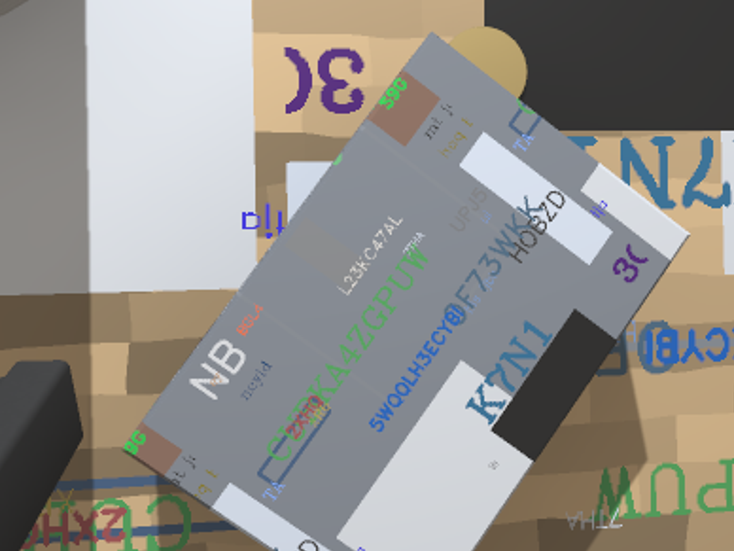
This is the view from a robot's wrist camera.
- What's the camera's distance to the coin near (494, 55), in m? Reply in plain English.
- Relative to the camera, the coin near (494, 55) sits at a depth of 0.192 meters.
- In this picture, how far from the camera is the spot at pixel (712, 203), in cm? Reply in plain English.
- The camera sees the spot at pixel (712, 203) at a depth of 20.2 centimeters.
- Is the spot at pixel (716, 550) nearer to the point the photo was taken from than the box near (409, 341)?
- no
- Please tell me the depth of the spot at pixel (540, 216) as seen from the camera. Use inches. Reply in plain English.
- The spot at pixel (540, 216) has a depth from the camera of 6.0 inches.
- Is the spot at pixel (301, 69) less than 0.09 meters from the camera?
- no
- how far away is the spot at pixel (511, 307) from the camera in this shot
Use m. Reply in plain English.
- In this image, the depth of the spot at pixel (511, 307) is roughly 0.153 meters.
